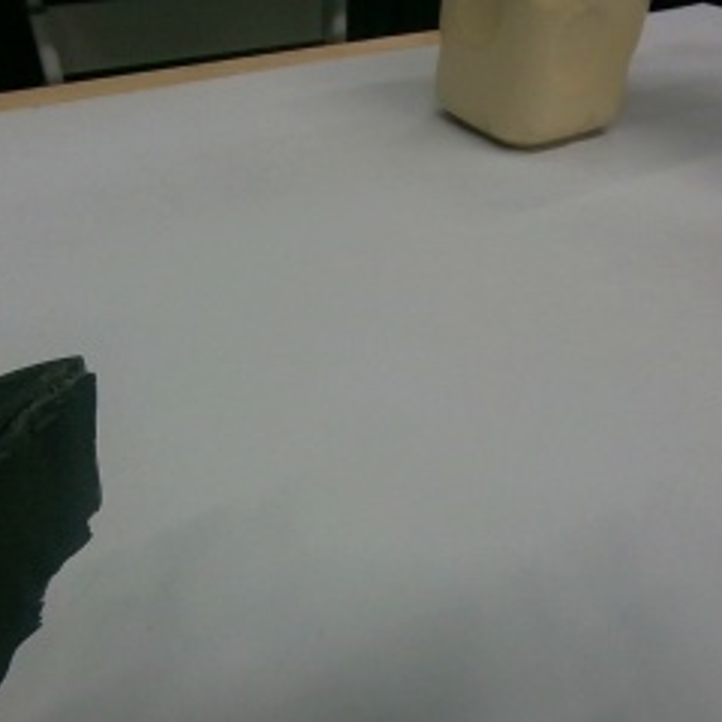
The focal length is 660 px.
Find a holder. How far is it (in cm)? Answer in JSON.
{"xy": [536, 67], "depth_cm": 30.9}
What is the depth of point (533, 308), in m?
0.24
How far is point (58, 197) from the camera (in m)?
0.29
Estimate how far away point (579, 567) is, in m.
0.16
